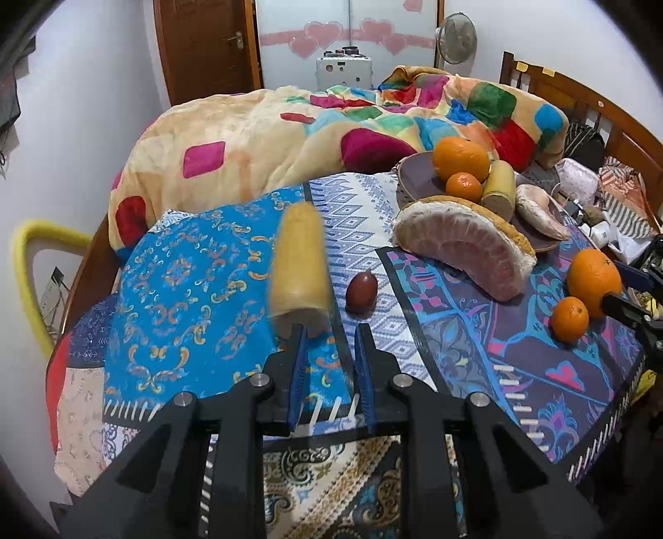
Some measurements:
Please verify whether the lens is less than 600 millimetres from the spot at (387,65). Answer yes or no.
no
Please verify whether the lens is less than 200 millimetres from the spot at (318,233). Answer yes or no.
yes
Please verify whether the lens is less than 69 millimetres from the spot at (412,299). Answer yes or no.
no
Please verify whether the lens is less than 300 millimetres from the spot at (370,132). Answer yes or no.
no
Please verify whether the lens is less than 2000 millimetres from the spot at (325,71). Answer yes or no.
yes
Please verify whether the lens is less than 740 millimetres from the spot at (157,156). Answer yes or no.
yes
